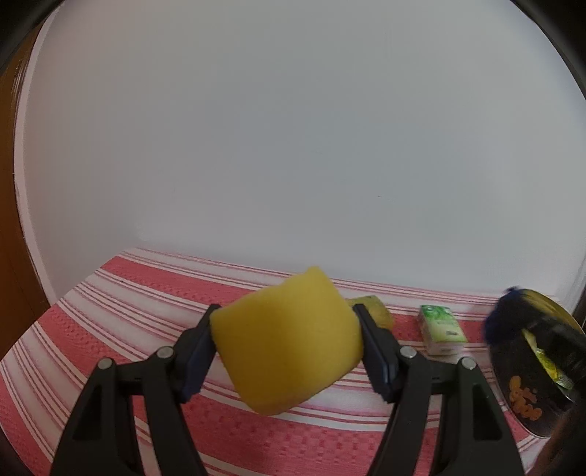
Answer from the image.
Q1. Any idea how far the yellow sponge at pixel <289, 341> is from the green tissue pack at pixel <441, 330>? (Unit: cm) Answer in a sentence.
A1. The green tissue pack at pixel <441, 330> lies at a distance from the yellow sponge at pixel <289, 341> of about 21.2 cm.

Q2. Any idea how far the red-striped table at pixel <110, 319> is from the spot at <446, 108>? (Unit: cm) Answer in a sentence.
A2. The spot at <446, 108> lies at a distance from the red-striped table at pixel <110, 319> of about 56.7 cm.

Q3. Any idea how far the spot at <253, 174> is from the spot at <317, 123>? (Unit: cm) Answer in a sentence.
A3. The spot at <317, 123> lies at a distance from the spot at <253, 174> of about 12.6 cm.

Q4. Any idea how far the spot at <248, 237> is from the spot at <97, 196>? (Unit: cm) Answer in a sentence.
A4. The spot at <97, 196> lies at a distance from the spot at <248, 237> of about 43.0 cm.

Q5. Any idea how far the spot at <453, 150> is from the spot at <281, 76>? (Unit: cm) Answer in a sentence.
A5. The spot at <281, 76> lies at a distance from the spot at <453, 150> of about 29.2 cm.

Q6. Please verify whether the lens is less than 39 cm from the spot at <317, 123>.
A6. Yes

